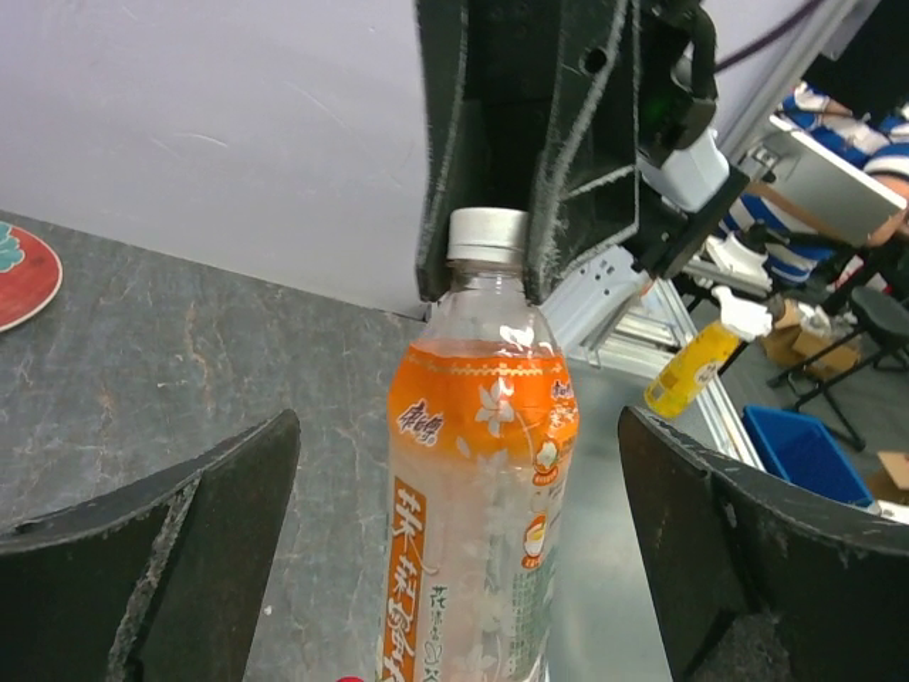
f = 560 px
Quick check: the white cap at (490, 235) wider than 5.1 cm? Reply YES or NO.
NO.
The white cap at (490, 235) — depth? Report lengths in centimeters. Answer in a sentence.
The white cap at (490, 235) lies at roughly 16.7 cm from the camera.
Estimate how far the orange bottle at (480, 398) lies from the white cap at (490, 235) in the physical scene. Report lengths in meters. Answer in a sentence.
The 3D distance between the white cap at (490, 235) and the orange bottle at (480, 398) comes to 0.051 m.
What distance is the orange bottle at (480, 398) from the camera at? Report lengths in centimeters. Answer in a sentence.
The estimated depth of the orange bottle at (480, 398) from the camera is 14.9 cm.
